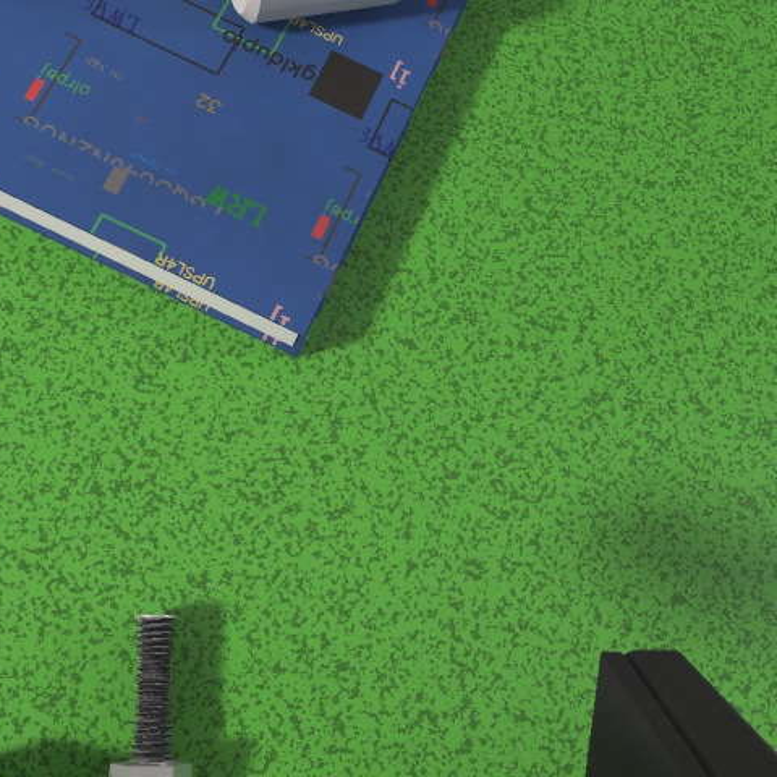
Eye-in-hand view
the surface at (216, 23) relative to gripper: 0.9 cm to the left; 8.7 cm up; 18.5 cm forward.
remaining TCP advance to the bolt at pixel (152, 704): 9.1 cm.
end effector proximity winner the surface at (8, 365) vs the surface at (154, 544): The surface at (154, 544).
